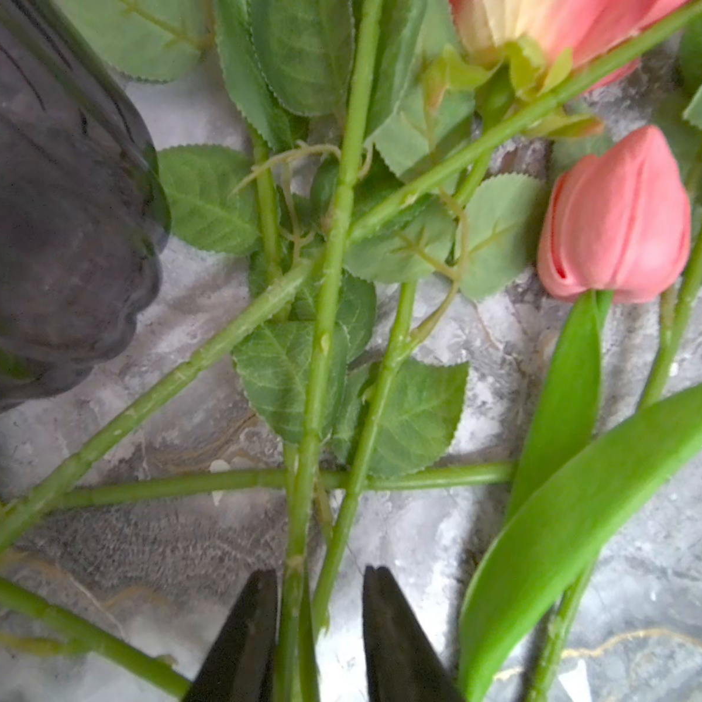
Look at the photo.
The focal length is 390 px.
How far left or right should I steer the arm to line up with the pink bud near (x=619, y=218), in centimetres?

7.8 cm to the right.

how far do the fingers have to go forward to get to the pink bud near (x=619, y=218)
(Unit: centimetres)

4.4 cm.

How far above or below the gripper's pointing line does the pink bud near (x=619, y=218) sit in the in-hand camera, in centimetres?

7.3 cm up.

